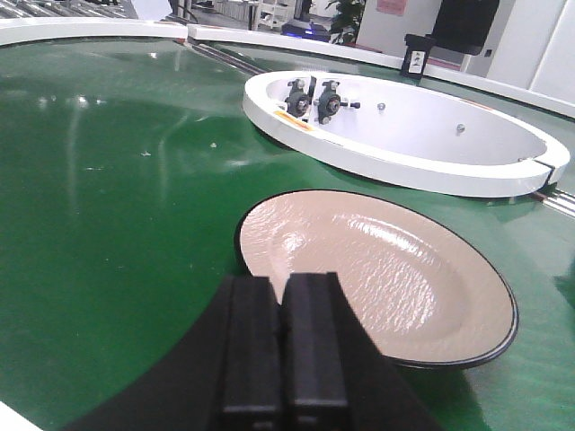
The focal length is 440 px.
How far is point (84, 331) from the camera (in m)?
0.293
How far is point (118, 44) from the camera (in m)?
1.118
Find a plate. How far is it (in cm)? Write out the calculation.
Pixel: (434, 305)
Opposite edges: (256, 205), (510, 342)
Apparent size = sqrt((510 - 256)**2 + (342 - 205)**2) = 289 px
True size ~ 21.7 cm
Depth = focal length * true size / apparent size = 440 * 21.7 / 289 = 33.0 cm
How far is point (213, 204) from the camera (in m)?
0.481
